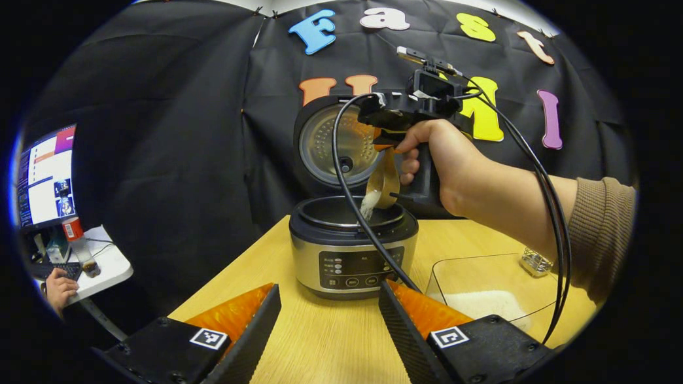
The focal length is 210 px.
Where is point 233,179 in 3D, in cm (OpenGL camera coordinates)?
(-43.7, 6.1, -75.9)

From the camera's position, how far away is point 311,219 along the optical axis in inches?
12.25

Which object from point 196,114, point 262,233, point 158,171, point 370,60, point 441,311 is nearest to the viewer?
point 441,311

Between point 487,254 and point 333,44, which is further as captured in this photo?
point 333,44

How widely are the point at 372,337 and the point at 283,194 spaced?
2.342ft

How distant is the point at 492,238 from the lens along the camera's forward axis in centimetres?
50.2

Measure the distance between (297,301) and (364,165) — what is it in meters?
0.34

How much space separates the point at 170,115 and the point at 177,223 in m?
0.46

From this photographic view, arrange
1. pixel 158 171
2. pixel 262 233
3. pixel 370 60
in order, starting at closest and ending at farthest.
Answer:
pixel 158 171, pixel 370 60, pixel 262 233

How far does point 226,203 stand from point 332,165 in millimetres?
547

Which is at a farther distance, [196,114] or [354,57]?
[354,57]

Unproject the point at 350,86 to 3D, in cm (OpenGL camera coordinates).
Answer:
(3.9, 45.4, -69.5)

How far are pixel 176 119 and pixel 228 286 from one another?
26.59 inches

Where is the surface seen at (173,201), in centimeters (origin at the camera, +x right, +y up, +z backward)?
(-60.3, -3.3, -56.8)

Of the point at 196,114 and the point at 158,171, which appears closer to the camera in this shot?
the point at 158,171

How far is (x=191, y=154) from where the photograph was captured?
1.994 ft

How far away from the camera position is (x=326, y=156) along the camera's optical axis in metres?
0.43

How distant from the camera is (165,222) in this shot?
54.2cm

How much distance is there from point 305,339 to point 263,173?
0.74m

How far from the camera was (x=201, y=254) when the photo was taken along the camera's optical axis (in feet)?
2.16

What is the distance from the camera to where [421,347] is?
61 millimetres

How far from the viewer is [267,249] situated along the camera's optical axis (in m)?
0.48

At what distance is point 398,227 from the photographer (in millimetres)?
304
